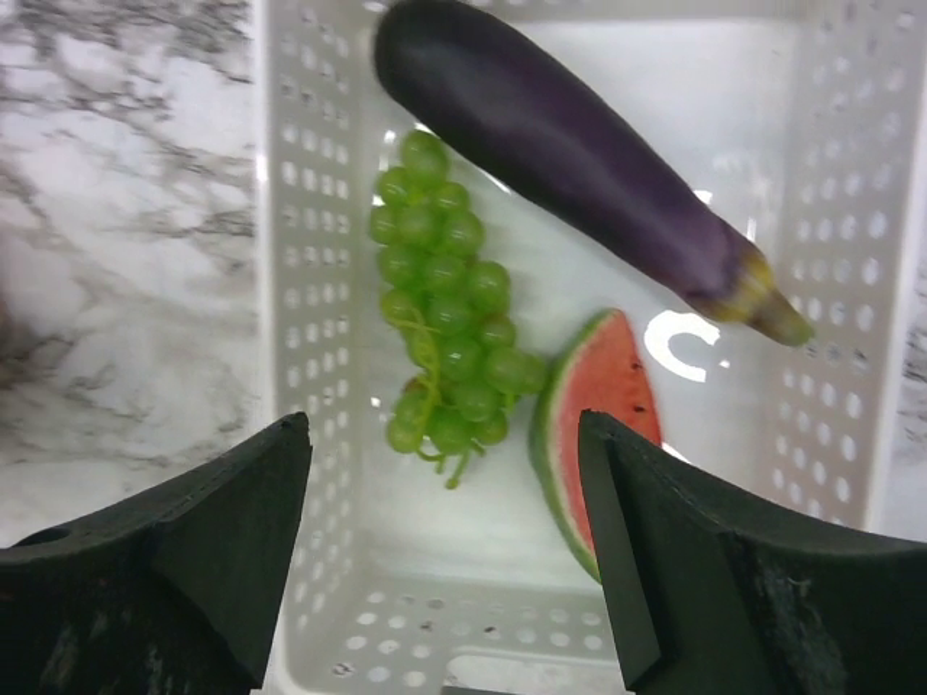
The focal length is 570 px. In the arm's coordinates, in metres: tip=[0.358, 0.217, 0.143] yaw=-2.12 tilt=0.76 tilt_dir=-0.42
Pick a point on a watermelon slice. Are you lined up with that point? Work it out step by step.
Watermelon slice: pixel (600, 375)
Where the gripper would land if lowered straight down: (480, 376)
Offset right in the image ≈ 0.049 m
Offset up in the image ≈ -0.002 m
Image right, in the arm's axes = (cos(yaw), sin(yaw)) = (cos(-2.12), sin(-2.12)) = (-0.522, -0.853)
Image up, in the arm's axes = (-sin(yaw), cos(yaw)) = (0.853, -0.522)
Move = offset right × image right + offset up × image up = 0.049 × (-0.522, -0.853) + (-0.002) × (0.853, -0.522) = (-0.027, -0.041) m
Target = tip + move = (0.358, 0.217) + (-0.027, -0.041) = (0.331, 0.176) m
Length of the move = √((-0.027)² + (-0.041)²) = 0.049 m
Lined up (within 0.02 m)? 0.049 ≥ 0.02, so no
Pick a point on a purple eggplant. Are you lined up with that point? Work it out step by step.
Purple eggplant: pixel (516, 115)
Where the gripper would land if lowered straight down: (480, 376)
Offset right in the image ≈ 0.016 m
Offset up in the image ≈ 0.100 m
Image right, in the arm's axes = (cos(yaw), sin(yaw)) = (cos(-2.12), sin(-2.12)) = (-0.522, -0.853)
Image up, in the arm's axes = (-sin(yaw), cos(yaw)) = (0.853, -0.522)
Move = offset right × image right + offset up × image up = 0.016 × (-0.522, -0.853) + 0.100 × (0.853, -0.522) = (0.077, -0.066) m
Target = tip + move = (0.358, 0.217) + (0.077, -0.066) = (0.435, 0.151) m
Length of the move = √(0.077² + (-0.066)²) = 0.101 m
Lined up (within 0.02 m)? 0.101 ≥ 0.02, so no
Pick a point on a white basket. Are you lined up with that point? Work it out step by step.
White basket: pixel (779, 104)
Where the gripper would land if lowered straight down: (480, 376)
Offset right in the image ≈ 0.125 m
Offset up in the image ≈ 0.110 m
Image right, in the arm's axes = (cos(yaw), sin(yaw)) = (cos(-2.12), sin(-2.12)) = (-0.522, -0.853)
Image up, in the arm's axes = (-sin(yaw), cos(yaw)) = (0.853, -0.522)
Move = offset right × image right + offset up × image up = 0.125 × (-0.522, -0.853) + 0.110 × (0.853, -0.522) = (0.029, -0.164) m
Target = tip + move = (0.358, 0.217) + (0.029, -0.164) = (0.387, 0.053) m
Length of the move = √(0.029² + (-0.164)²) = 0.167 m
Lined up (within 0.02 m)? 0.167 ≥ 0.02, so no
